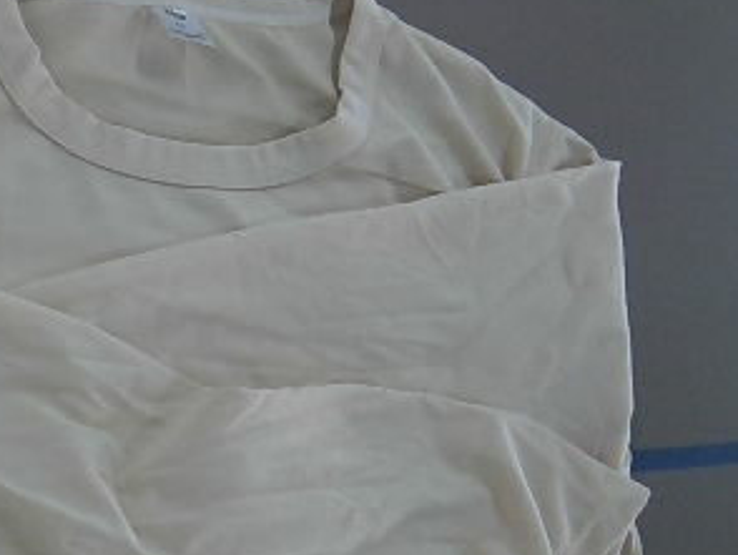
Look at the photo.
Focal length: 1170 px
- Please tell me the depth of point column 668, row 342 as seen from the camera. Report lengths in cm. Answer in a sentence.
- The range from the camera to point column 668, row 342 is 57.3 cm.
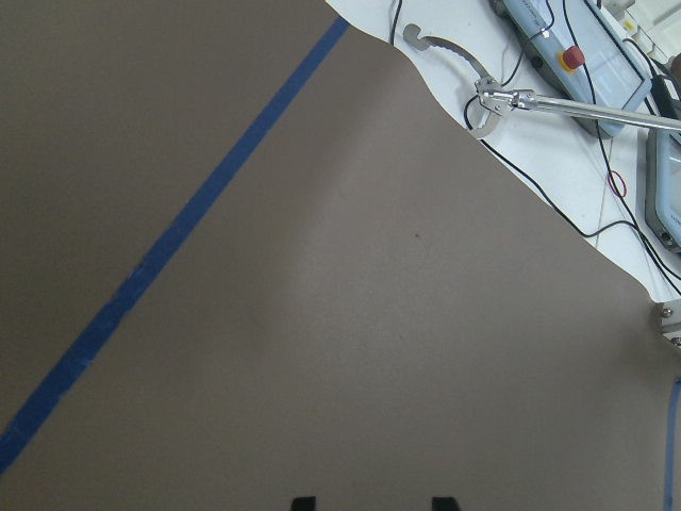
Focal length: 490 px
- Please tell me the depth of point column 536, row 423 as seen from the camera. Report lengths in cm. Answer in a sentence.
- The range from the camera to point column 536, row 423 is 32.7 cm.
